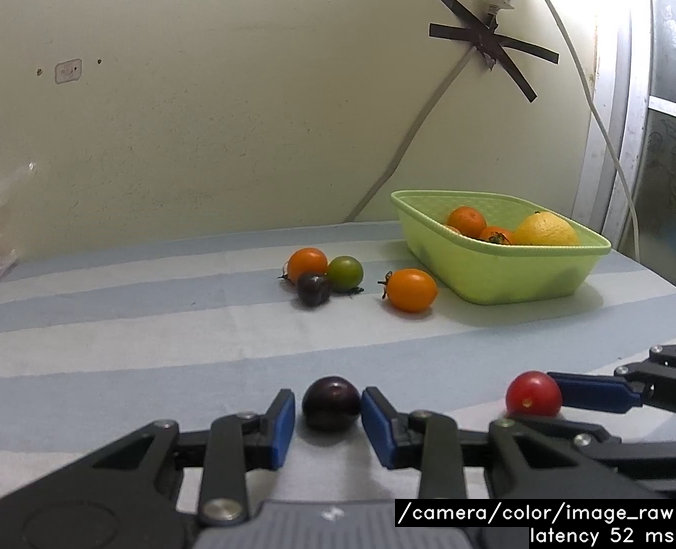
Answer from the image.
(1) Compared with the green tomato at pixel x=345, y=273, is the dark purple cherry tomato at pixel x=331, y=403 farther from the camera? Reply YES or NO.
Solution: NO
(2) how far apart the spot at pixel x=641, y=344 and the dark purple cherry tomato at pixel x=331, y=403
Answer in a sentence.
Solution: A straight line from the spot at pixel x=641, y=344 to the dark purple cherry tomato at pixel x=331, y=403 would be 266mm long.
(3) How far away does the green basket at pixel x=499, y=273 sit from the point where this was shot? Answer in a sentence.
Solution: From the lens, the green basket at pixel x=499, y=273 is about 258mm away.
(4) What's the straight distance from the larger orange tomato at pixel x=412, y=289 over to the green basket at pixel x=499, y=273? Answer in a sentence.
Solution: Going straight from the larger orange tomato at pixel x=412, y=289 to the green basket at pixel x=499, y=273 covers 68mm.
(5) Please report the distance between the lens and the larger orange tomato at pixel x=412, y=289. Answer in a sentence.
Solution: Along the camera's viewing axis, the larger orange tomato at pixel x=412, y=289 is 255mm out.
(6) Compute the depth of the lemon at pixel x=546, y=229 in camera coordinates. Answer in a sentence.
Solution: The distance between the camera and the lemon at pixel x=546, y=229 comes out to 275mm.
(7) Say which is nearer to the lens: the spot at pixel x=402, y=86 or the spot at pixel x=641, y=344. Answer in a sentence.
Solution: Of the two, the spot at pixel x=402, y=86 and the spot at pixel x=641, y=344, the one nearest the camera is the spot at pixel x=641, y=344.
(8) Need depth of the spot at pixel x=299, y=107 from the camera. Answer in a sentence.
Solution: The spot at pixel x=299, y=107 appears at a camera distance of 399mm.
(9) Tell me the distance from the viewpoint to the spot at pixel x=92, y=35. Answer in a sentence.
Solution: Relative to the camera, the spot at pixel x=92, y=35 sits at a depth of 283mm.
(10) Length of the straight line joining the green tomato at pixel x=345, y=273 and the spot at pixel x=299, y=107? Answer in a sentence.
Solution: The estimated distance from the spot at pixel x=299, y=107 to the green tomato at pixel x=345, y=273 is 231mm.
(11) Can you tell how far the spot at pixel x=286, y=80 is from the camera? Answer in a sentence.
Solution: The image puts the spot at pixel x=286, y=80 at a depth of 380mm.
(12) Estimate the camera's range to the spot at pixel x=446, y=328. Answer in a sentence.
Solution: Along the camera's viewing axis, the spot at pixel x=446, y=328 is 247mm out.
